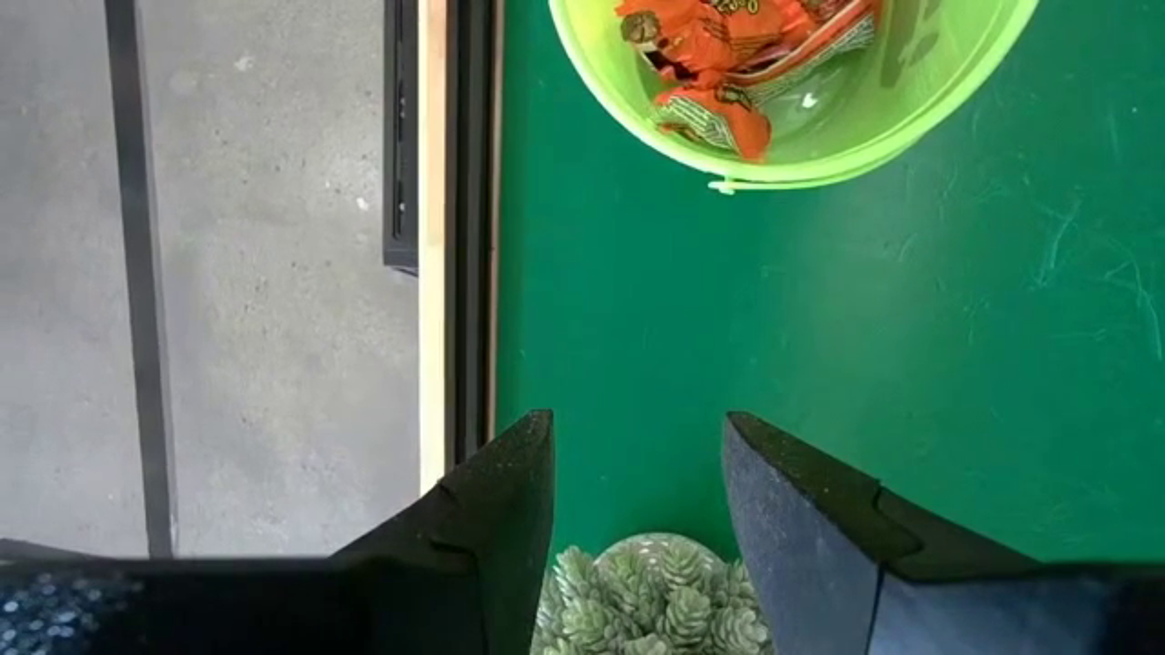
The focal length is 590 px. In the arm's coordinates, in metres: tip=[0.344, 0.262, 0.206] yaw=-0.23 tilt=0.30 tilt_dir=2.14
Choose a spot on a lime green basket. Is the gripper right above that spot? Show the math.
Lime green basket: at (943, 42)
Where the gripper would land: (696, 316)
Gap right in the image ~ 0.089 m
Gap up in the image ~ 0.108 m
Image right, in the arm's axes = (cos(yaw), sin(yaw)) = (cos(-0.23), sin(-0.23)) = (0.974, -0.228)
Image up, in the arm's axes = (-sin(yaw), cos(yaw)) = (0.228, 0.974)
Move = gap right * image right + gap up * image up = 0.089 * (0.974, -0.228) + 0.108 * (0.228, 0.974) = (0.111, 0.085) m
New position = tip + move = (0.344, 0.262) + (0.111, 0.085) = (0.455, 0.347) m
Distance to move = sqrt(0.111**2 + 0.085**2) = 0.140 m
Lined up (within 0.02 m)? 0.140 >= 0.02, so no
